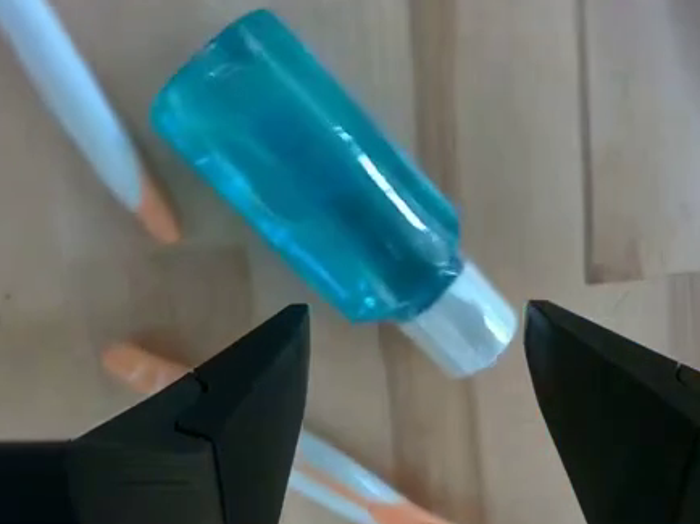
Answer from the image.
- width of the white cap at column 465, row 324 in scene: 2.2 cm.
- sensor-to-small blue toothpaste tube at column 318, row 197 distance: 11.0 cm.
